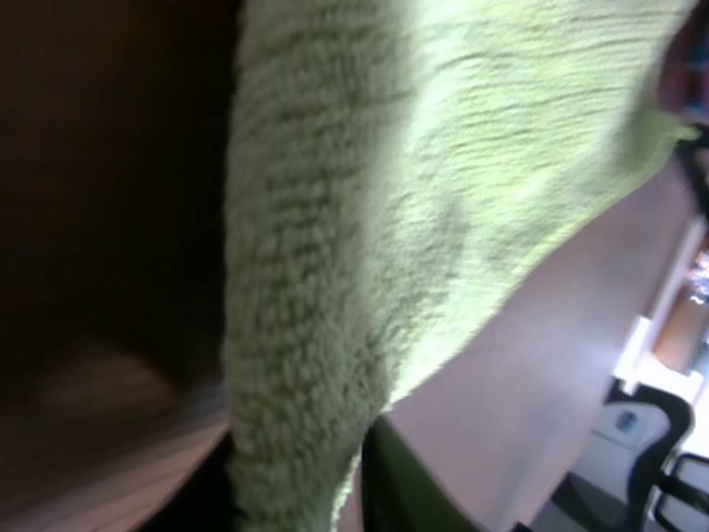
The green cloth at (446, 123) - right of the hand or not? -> Yep.
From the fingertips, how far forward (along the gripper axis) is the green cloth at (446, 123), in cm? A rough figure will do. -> About 5 centimetres.
